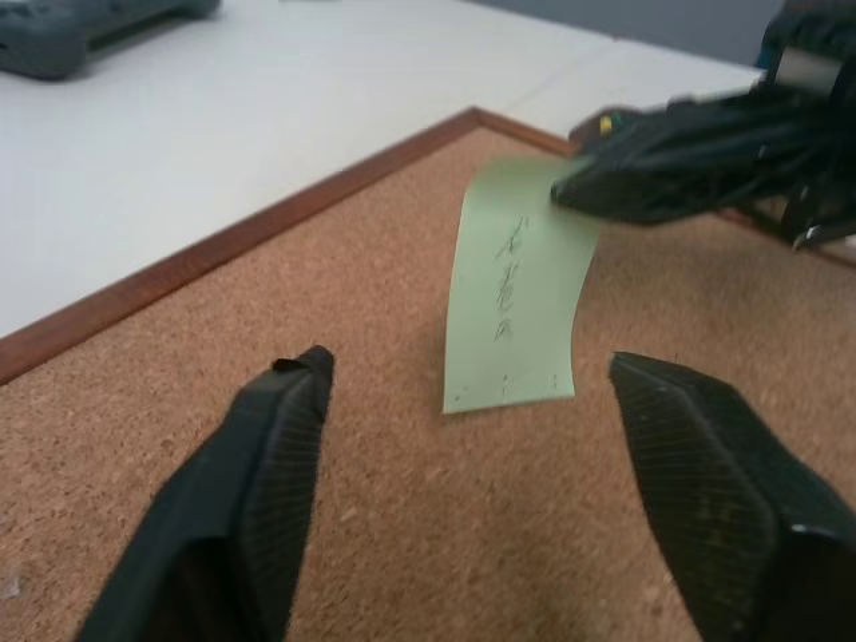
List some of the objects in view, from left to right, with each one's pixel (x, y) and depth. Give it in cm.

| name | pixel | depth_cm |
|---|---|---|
| gray game controller | [40, 39] | 33.2 |
| cork board | [522, 523] | 13.8 |

